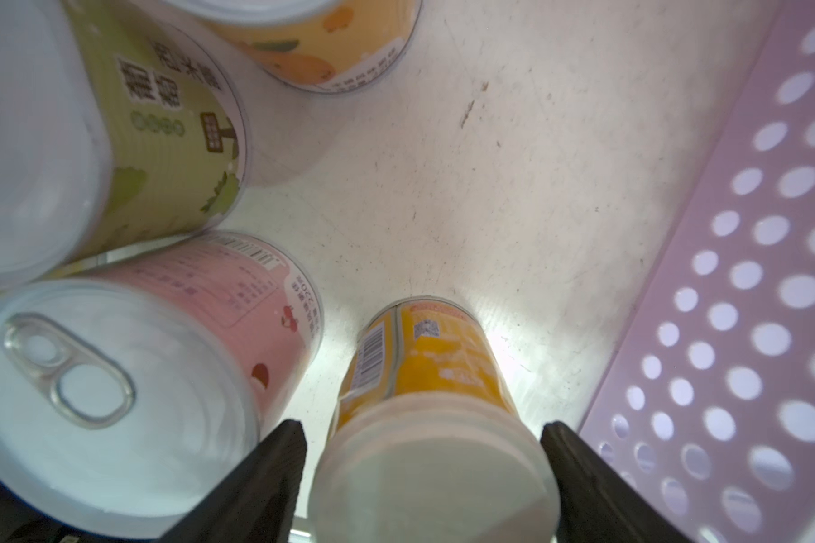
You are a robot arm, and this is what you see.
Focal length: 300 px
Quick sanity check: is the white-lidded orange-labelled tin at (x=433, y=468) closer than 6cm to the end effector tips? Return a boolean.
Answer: true
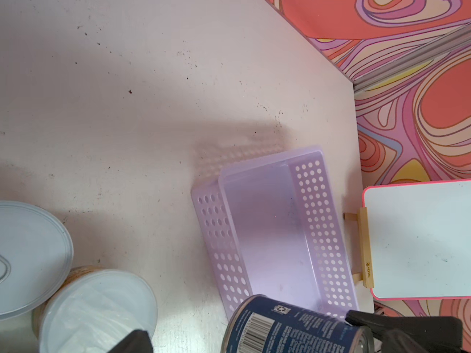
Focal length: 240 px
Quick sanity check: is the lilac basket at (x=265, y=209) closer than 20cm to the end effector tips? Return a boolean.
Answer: false
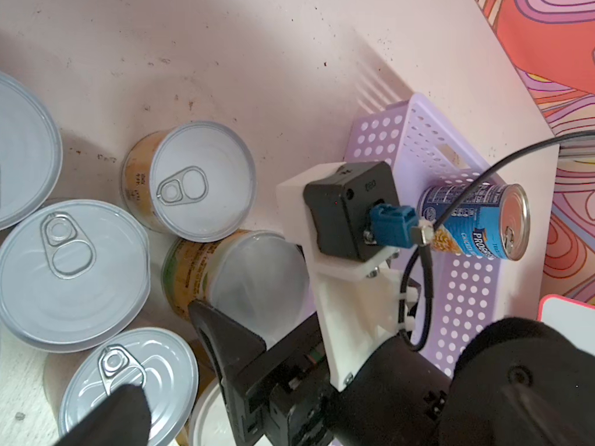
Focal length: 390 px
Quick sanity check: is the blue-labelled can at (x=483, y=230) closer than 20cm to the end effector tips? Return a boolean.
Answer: false
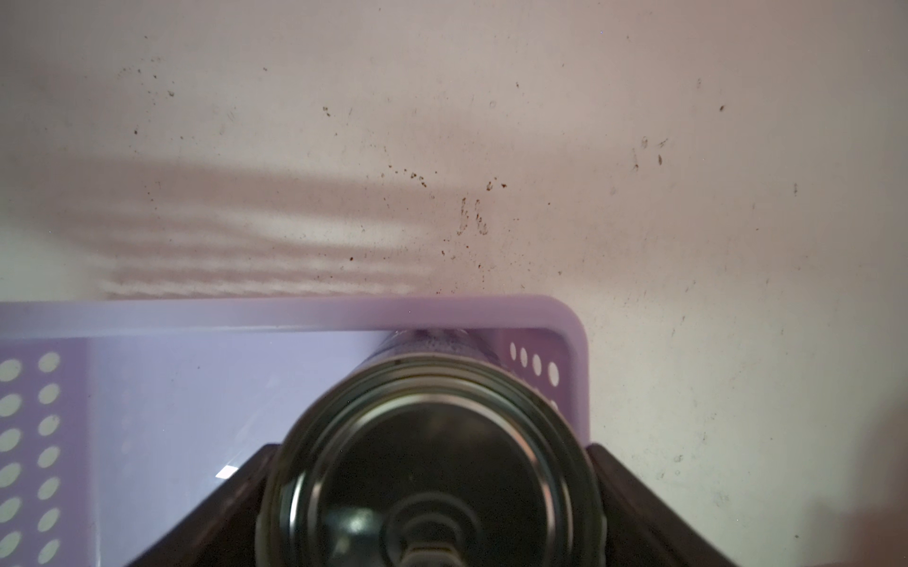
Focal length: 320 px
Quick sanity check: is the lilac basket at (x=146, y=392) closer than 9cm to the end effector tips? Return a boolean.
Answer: false
